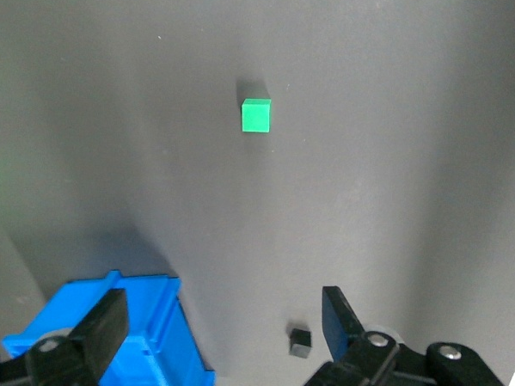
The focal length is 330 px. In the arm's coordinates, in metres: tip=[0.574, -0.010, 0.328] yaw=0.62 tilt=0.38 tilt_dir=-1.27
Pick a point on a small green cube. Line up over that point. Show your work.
Small green cube: pixel (256, 108)
Spot straight below the gripper: (267, 127)
Gap right in the picture ≈ -0.014 m
Gap up in the picture ≈ 0.025 m
Picture right, in the arm's axes = (cos(yaw), sin(yaw)) = (cos(0.62), sin(0.62)) = (0.814, 0.581)
Picture up, in the arm's axes = (-sin(yaw), cos(yaw)) = (-0.581, 0.814)
Move = gap right · picture right + gap up · picture up = -0.014 · (0.814, 0.581) + 0.025 · (-0.581, 0.814) = (-0.026, 0.012) m
New position = tip + move = (0.574, -0.010) + (-0.026, 0.012) = (0.548, 0.002) m
Length of the move = √((-0.026)² + 0.012²) = 0.029 m
Lined up before the move (within 0.02 m)? 0.029 ≥ 0.02, so no
